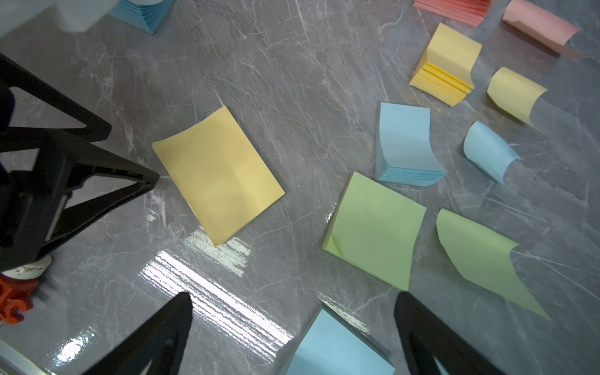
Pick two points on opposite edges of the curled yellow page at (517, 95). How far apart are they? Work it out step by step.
Real span ~ 5.2 cm
Edge pixels: (490, 82), (534, 104)
Span in pixels = sqrt((534 - 490)**2 + (104 - 82)**2) = 49 px
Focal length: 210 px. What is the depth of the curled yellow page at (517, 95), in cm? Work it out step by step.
Distance = focal length * real span / span in pixels = 210 * 5.2 / 49 = 22.3 cm
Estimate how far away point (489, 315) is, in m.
0.199
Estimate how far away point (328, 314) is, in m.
0.185
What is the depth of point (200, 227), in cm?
20.2
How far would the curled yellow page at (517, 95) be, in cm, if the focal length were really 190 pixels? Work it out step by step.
Distance = focal length * real span / span in pixels = 190 * 5.2 / 49 = 20.2 cm
